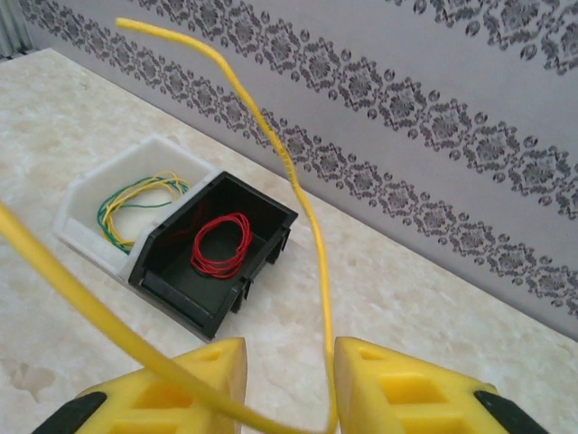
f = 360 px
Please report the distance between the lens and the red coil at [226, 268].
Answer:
46.2 cm
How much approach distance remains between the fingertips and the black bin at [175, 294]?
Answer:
25.4 cm
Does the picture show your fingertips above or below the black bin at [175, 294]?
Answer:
below
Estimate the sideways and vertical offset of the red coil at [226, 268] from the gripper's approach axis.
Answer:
left 8.1 cm, then down 18.5 cm
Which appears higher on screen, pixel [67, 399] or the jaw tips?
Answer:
the jaw tips
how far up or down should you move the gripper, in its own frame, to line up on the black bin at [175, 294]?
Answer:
down 17.4 cm
